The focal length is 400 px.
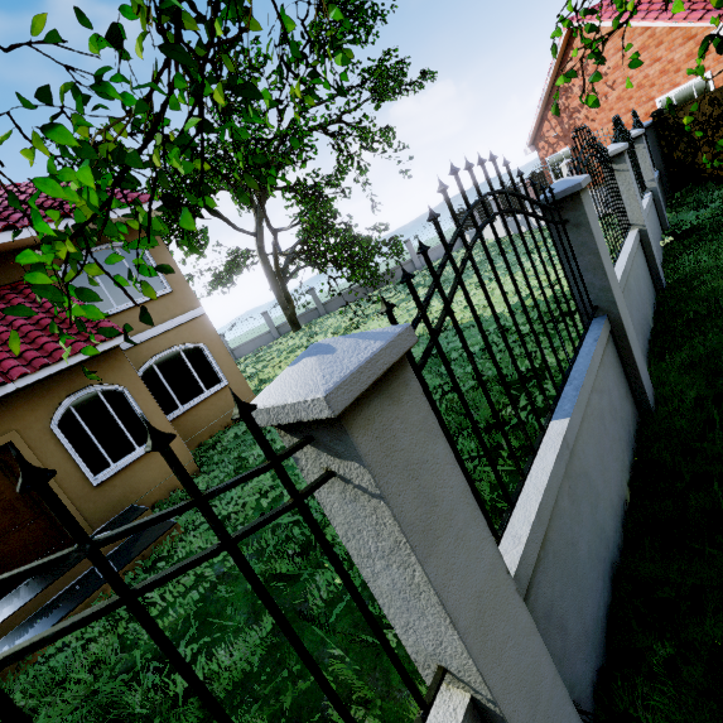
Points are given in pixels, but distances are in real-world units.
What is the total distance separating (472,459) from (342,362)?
4403 mm

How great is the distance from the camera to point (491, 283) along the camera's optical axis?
13.4m

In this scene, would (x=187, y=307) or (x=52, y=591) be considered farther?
(x=187, y=307)

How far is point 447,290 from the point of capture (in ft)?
50.1

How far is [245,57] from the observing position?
1.99 metres

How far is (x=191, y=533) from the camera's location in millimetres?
6044

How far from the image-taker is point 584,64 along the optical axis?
15696 mm

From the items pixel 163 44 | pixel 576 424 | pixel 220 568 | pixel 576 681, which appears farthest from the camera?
pixel 220 568

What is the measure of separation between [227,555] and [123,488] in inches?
149

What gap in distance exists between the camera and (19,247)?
9069mm

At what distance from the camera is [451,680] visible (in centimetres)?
153

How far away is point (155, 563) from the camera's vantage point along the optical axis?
6.05 m

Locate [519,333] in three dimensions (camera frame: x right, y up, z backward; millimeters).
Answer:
(1011, 176, -2568)

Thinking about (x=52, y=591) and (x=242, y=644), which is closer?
(x=242, y=644)

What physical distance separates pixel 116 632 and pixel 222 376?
7.80 meters

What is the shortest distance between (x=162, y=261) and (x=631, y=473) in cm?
1170

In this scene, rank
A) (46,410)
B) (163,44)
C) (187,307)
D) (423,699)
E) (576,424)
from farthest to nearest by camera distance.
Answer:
1. (187,307)
2. (46,410)
3. (576,424)
4. (163,44)
5. (423,699)

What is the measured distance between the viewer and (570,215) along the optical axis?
380 centimetres

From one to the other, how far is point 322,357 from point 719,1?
17.0 ft

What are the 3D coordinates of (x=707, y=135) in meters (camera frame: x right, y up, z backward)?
(8.82, 5.75, -10.14)

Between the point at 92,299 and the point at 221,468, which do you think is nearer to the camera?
the point at 92,299

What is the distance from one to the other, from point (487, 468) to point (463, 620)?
2992 millimetres

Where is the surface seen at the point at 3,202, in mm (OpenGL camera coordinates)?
(-9210, 4083, -10541)
